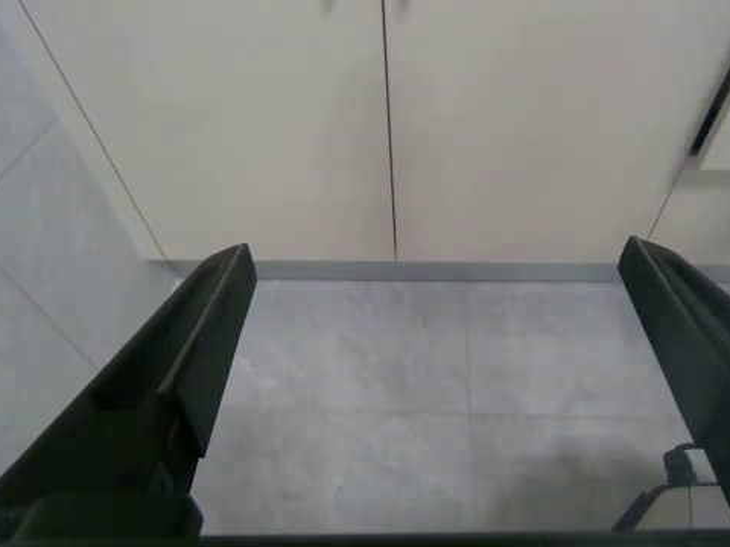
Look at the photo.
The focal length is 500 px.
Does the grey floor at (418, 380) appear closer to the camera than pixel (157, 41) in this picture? No
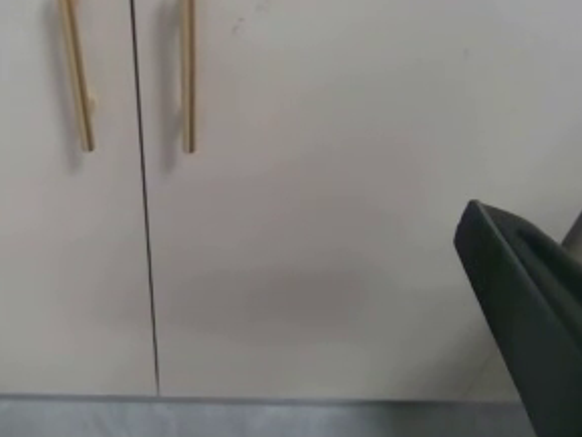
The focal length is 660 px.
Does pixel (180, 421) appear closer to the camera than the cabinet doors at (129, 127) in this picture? No
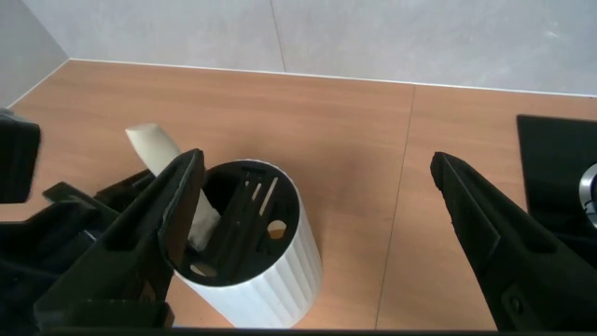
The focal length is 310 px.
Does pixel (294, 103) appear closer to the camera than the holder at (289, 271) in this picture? No
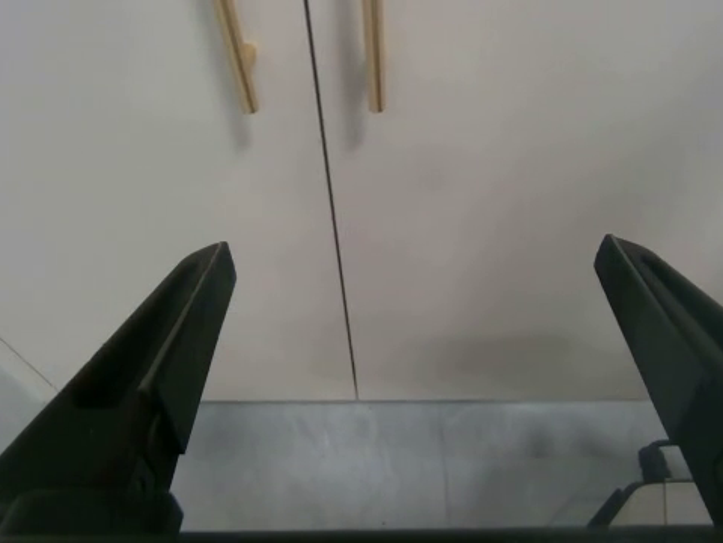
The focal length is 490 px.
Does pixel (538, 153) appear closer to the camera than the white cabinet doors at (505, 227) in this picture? Yes
